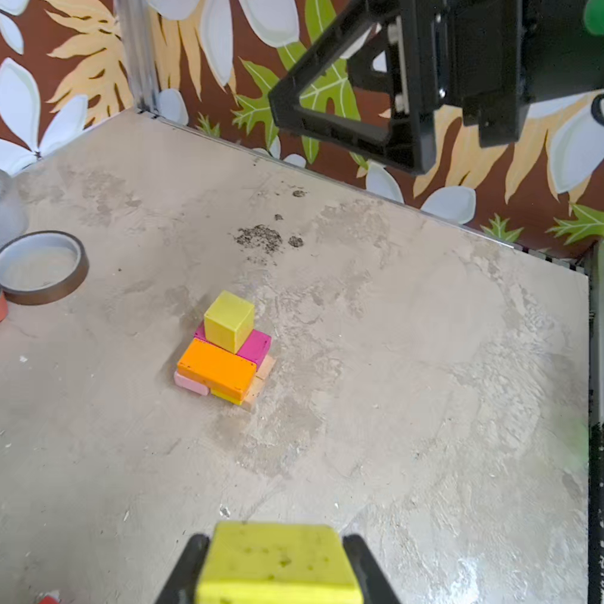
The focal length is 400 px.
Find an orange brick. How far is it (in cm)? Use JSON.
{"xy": [211, 365], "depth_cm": 32.0}
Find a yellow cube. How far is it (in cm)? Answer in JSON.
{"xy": [279, 596], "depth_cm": 7.3}
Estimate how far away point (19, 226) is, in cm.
45.6
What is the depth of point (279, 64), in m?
0.580
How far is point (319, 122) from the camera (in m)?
0.178
